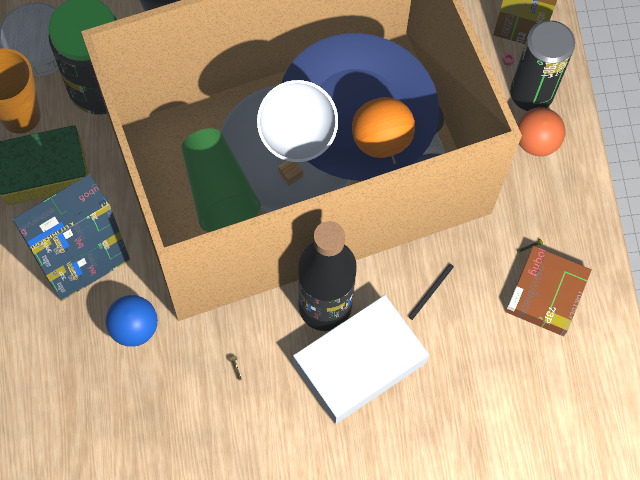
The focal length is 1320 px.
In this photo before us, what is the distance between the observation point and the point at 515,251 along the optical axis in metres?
1.506

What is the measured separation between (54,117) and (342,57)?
0.361 meters

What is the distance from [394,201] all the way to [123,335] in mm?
328

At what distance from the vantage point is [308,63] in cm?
143.4

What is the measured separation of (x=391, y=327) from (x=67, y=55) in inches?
18.06

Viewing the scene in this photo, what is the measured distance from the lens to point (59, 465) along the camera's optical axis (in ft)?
4.645

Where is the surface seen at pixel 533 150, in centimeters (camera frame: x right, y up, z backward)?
(24.5, 10.3, -151.2)

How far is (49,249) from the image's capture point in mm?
1337

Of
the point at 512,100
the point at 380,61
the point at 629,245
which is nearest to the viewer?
the point at 380,61

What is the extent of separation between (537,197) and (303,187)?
272 millimetres

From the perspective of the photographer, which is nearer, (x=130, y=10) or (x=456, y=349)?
(x=456, y=349)

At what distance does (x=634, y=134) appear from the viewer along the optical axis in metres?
2.483

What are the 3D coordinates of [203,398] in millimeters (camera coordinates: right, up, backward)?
(-128, -174, -1443)

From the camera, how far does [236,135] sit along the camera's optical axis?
5.004 feet

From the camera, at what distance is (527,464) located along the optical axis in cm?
142.3

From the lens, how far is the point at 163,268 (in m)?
1.297

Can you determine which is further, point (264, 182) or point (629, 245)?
point (629, 245)
